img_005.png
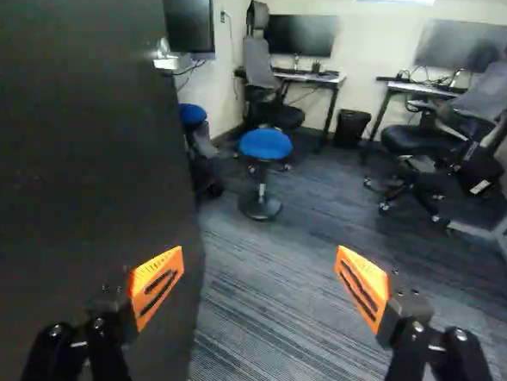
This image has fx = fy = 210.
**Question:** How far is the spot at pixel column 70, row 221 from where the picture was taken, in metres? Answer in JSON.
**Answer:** {"result_m": 0.29}

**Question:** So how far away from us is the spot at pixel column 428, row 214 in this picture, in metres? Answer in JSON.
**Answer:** {"result_m": 1.62}

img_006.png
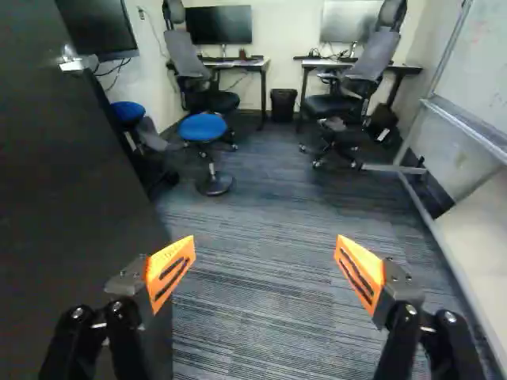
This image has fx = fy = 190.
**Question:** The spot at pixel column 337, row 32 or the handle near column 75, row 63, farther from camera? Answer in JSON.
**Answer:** {"result": "spot at pixel column 337, row 32"}

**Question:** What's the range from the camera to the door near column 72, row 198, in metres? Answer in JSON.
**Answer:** {"result_m": 0.48}

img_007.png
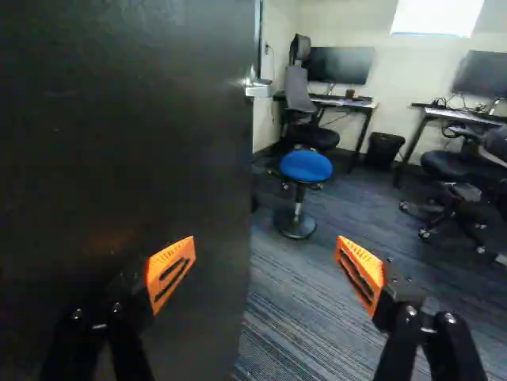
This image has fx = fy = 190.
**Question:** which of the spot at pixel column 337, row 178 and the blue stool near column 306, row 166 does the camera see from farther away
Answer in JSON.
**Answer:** {"result": "spot at pixel column 337, row 178"}

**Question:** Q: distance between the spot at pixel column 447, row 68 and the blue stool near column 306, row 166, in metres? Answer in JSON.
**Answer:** {"result_m": 2.10}

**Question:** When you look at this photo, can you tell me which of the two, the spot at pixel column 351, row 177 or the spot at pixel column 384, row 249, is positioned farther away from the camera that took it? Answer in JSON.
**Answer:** {"result": "spot at pixel column 351, row 177"}

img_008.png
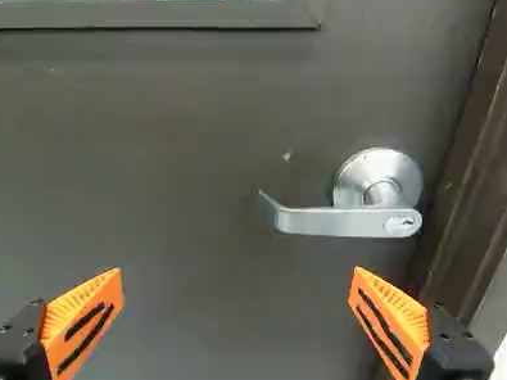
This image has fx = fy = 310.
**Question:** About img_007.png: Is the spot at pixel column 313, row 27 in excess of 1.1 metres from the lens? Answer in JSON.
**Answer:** {"result": true}

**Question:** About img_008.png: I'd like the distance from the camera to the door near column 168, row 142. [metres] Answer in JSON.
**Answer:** {"result_m": 0.31}

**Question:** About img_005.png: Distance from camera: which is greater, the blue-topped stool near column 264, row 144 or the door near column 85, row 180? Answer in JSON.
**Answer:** {"result": "blue-topped stool"}

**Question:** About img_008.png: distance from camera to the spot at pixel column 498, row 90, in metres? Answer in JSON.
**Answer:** {"result_m": 0.26}

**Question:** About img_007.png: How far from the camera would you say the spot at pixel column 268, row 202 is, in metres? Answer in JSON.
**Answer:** {"result_m": 1.77}

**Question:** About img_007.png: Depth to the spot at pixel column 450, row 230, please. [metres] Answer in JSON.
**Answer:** {"result_m": 1.51}

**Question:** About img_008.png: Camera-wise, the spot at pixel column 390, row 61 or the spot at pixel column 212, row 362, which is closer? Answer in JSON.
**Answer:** {"result": "spot at pixel column 390, row 61"}

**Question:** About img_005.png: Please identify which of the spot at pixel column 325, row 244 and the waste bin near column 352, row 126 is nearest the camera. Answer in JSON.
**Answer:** {"result": "spot at pixel column 325, row 244"}

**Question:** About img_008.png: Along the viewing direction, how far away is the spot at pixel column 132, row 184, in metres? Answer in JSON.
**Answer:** {"result_m": 0.32}

